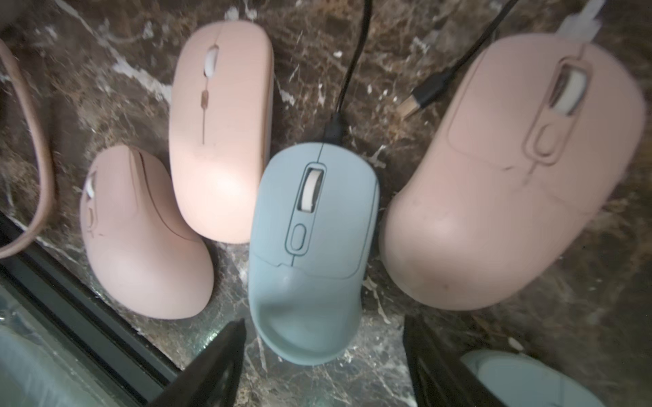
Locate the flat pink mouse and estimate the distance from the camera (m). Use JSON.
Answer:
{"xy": [222, 141], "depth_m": 0.112}

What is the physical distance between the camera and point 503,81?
0.08 metres

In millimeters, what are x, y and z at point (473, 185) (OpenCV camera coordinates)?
(50, -5, 77)

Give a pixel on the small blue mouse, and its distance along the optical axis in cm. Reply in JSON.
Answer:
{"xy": [310, 247], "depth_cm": 9.4}

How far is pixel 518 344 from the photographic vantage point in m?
0.11

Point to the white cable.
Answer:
(578, 21)

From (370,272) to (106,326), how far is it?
219 mm

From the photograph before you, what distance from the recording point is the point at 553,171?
0.07 m

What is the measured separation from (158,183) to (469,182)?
0.536ft

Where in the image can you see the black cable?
(357,56)

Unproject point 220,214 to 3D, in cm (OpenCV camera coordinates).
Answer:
(-5.5, 0.6, 12.1)

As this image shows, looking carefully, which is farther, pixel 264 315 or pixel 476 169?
pixel 264 315

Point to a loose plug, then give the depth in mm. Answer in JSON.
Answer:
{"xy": [419, 98], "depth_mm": 106}

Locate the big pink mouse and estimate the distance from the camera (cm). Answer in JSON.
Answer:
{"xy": [511, 183], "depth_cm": 7.2}

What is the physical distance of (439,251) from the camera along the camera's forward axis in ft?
0.28

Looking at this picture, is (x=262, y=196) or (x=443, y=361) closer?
(x=443, y=361)

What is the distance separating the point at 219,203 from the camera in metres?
0.12

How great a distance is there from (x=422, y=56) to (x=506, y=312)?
12.1 centimetres

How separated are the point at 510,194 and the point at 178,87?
152 millimetres

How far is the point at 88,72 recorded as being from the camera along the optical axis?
16.5cm

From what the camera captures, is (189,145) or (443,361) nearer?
(443,361)

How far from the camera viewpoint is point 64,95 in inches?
6.84

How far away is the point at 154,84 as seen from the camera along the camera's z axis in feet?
0.49
